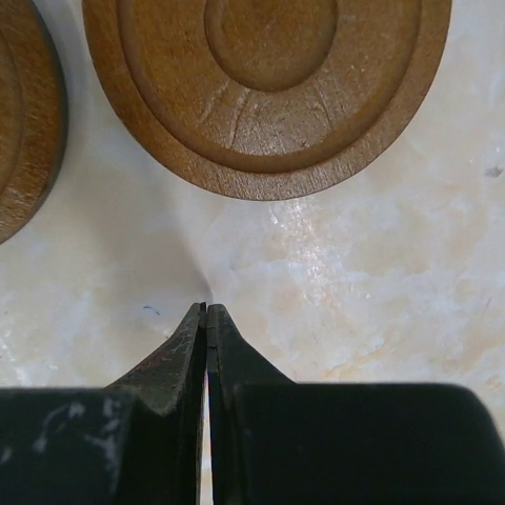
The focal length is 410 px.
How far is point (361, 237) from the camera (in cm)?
15.6
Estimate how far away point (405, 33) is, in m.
0.126
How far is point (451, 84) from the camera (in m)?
0.142
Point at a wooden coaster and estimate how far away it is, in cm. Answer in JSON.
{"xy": [262, 99], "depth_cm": 13.0}
